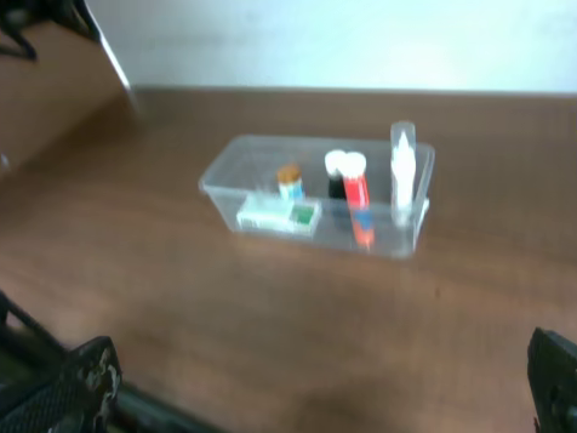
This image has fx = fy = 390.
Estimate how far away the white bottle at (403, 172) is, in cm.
48.5
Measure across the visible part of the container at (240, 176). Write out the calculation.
True span ~ 15.9 cm
Edges: (308, 243), (320, 138)
Span in pixels = sqrt((320 - 308)**2 + (243 - 138)**2) = 106 px
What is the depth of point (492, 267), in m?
0.491
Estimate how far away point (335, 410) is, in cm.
40.6
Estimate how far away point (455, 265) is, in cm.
50.6
